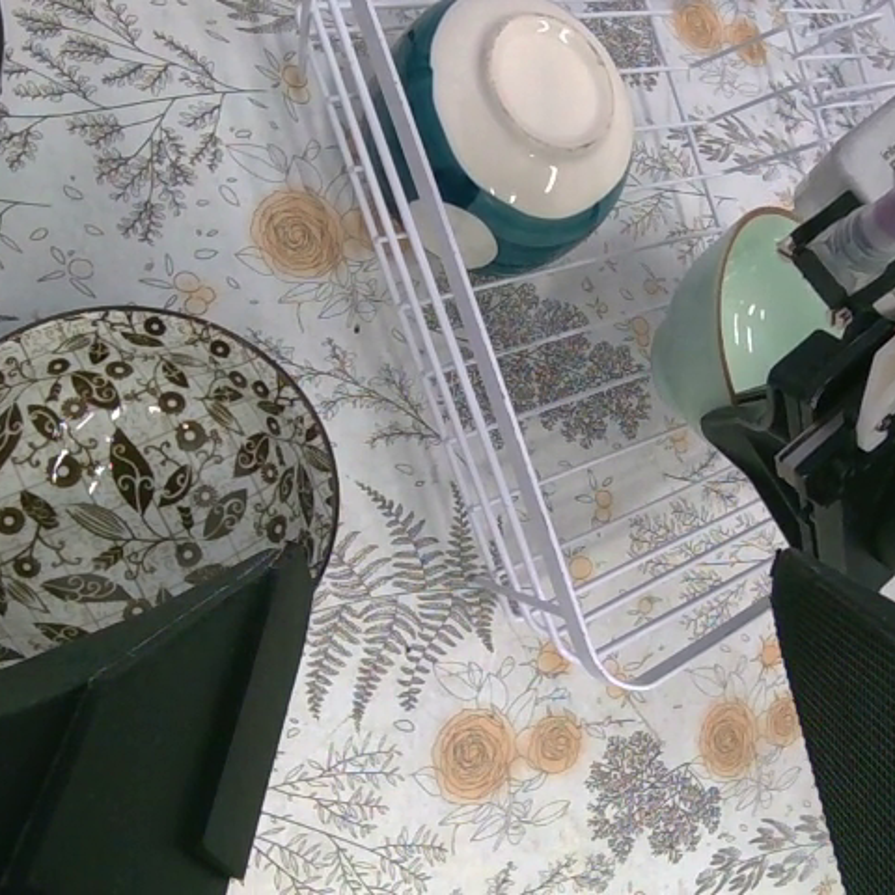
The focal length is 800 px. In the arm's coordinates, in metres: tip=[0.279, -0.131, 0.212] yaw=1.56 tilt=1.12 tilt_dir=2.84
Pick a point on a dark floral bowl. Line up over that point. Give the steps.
Dark floral bowl: pixel (116, 485)
Spot straight below the gripper: (288, 573)
Gap right in the image: about -0.064 m
Gap up in the image: about 0.028 m
Image right, in the arm's axes = (cos(yaw), sin(yaw)) = (cos(1.56), sin(1.56)) = (0.011, 1.000)
Image up, in the arm's axes = (-sin(yaw), cos(yaw)) = (-1.000, 0.011)
Move = gap right * image right + gap up * image up = -0.064 * (0.011, 1.000) + 0.028 * (-1.000, 0.011) = (-0.029, -0.064) m
Goal = tip + move = (0.279, -0.131) + (-0.029, -0.064) = (0.250, -0.195) m
Distance to move = sqrt((-0.029)^2 + (-0.064)^2) = 0.070 m
Already lined up (within 0.02 m)? 0.070 >= 0.02, so no
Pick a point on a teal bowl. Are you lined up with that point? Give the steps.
Teal bowl: pixel (526, 112)
Spot straight below the gripper: (288, 573)
Gap right in the image: about 0.057 m
Gap up in the image: about 0.169 m
Image right, in the arm's axes = (cos(yaw), sin(yaw)) = (cos(1.56), sin(1.56)) = (0.011, 1.000)
Image up, in the arm's axes = (-sin(yaw), cos(yaw)) = (-1.000, 0.011)
Move = gap right * image right + gap up * image up = 0.057 * (0.011, 1.000) + 0.169 * (-1.000, 0.011) = (-0.168, 0.059) m
Goal = tip + move = (0.279, -0.131) + (-0.168, 0.059) = (0.111, -0.072) m
Distance to move = sqrt((-0.168)^2 + 0.059^2) = 0.178 m
Lined up (within 0.02 m)? 0.178 >= 0.02, so no
